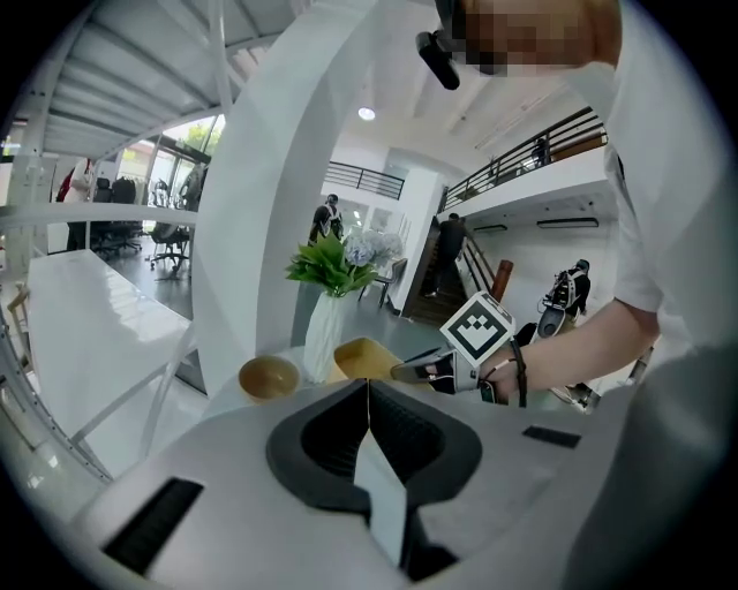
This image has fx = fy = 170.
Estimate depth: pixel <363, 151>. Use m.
~4.560 m.

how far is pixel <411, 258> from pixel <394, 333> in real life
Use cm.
~105.2 cm.

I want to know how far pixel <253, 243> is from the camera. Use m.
~0.310 m.

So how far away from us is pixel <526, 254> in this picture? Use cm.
~282.2 cm.

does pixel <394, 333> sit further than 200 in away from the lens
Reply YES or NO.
NO.

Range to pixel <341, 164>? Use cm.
~467.9 cm.

